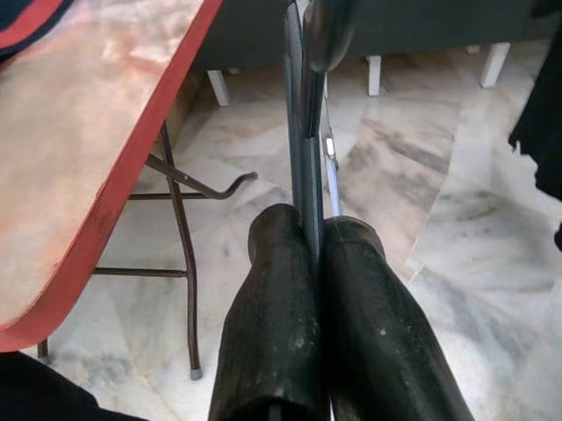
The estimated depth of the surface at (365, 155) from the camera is 1158 mm.
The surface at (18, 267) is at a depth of 179 mm.
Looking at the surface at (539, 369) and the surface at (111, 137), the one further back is the surface at (539, 369).
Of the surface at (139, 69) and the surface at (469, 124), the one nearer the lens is the surface at (139, 69).
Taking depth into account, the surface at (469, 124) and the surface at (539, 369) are 769 mm apart.
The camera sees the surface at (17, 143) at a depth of 229 mm.
